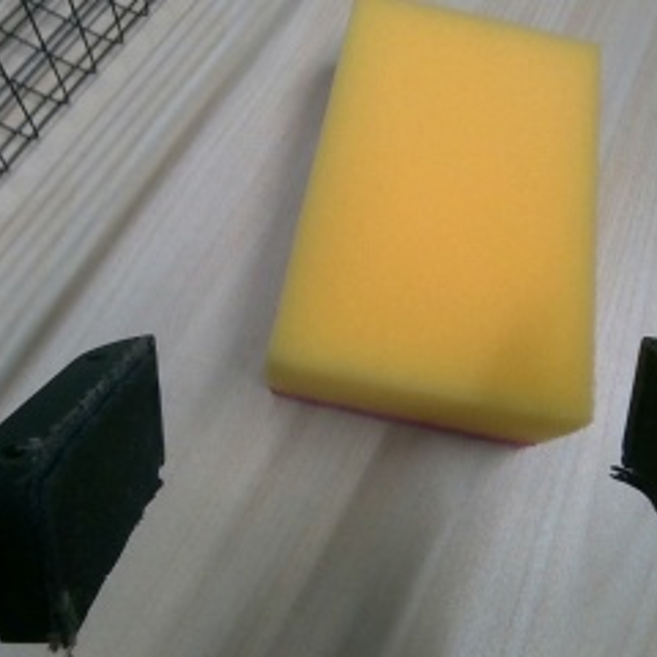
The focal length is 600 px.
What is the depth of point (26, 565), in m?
0.064
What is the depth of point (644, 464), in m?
0.091
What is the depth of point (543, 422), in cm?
12.9
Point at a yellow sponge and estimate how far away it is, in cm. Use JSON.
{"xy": [433, 327], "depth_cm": 12.9}
